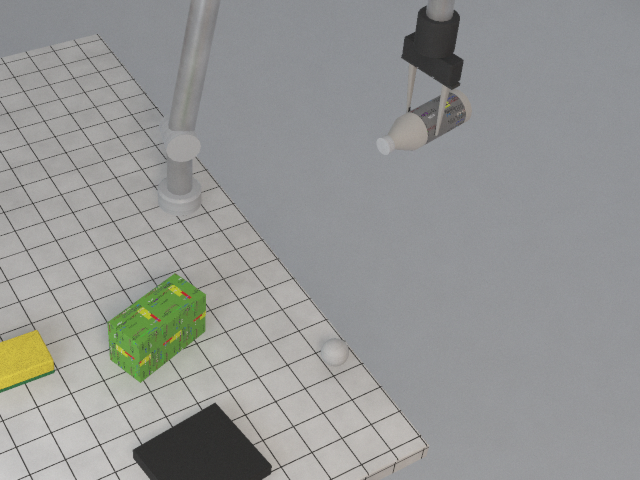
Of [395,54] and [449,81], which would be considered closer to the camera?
[449,81]

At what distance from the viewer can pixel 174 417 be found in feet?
4.742

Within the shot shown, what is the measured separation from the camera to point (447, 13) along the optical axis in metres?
1.626

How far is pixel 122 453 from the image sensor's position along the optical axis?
139.7 cm

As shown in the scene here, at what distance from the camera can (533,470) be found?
2.498 meters

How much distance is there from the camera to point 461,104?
5.924 ft

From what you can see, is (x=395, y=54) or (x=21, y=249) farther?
(x=395, y=54)

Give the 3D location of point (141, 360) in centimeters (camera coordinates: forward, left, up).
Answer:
(145.1, 24.0, -16.2)

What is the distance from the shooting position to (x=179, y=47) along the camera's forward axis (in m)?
3.595

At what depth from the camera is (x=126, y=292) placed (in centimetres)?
160.0

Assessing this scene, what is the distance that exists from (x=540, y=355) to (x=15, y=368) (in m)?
1.636

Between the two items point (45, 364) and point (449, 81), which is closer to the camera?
point (45, 364)

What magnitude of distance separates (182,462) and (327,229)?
66.60 inches

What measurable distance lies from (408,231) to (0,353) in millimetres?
1735

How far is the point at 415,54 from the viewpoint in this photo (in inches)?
67.15

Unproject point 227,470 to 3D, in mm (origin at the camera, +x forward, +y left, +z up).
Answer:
(1369, 117, -293)

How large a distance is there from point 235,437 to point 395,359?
1.331 meters
